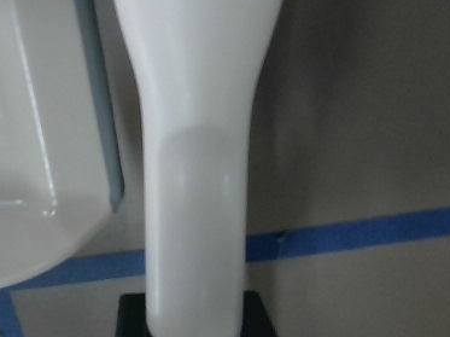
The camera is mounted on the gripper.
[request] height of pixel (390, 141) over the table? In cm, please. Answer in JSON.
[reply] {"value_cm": 0.0}
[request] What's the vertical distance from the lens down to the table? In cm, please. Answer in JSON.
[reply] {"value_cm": 15.6}
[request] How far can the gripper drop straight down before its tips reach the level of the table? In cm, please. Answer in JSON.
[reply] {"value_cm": 2.6}
